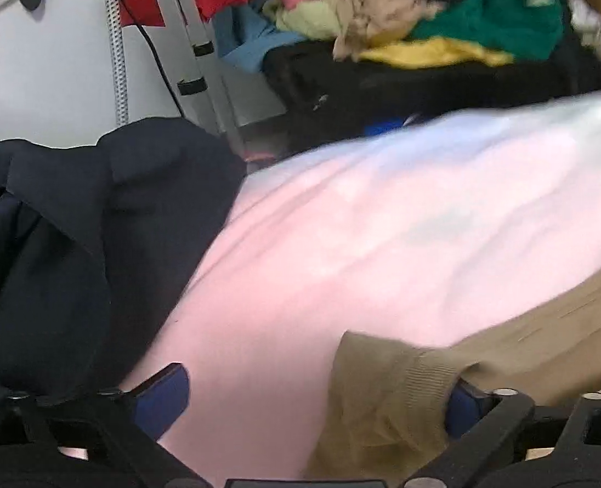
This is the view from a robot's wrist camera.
- Where along the depth axis is the spot at pixel [340, 84], counting from the camera?
- About 27.1 inches.
- How far off is the spot at pixel [476, 60] from whoever took this picture?
- Approximately 25.2 inches.
- Camera-wise, the spot at pixel [445, 50] or the spot at pixel [509, 445], which is closer?
- It looks like the spot at pixel [509, 445] is nearer.
- What's the depth of the spot at pixel [578, 74] in this frame?
- The spot at pixel [578, 74] sits about 24.1 inches away.
- i need the depth for the spot at pixel [413, 30]
- 27.5 inches, roughly.
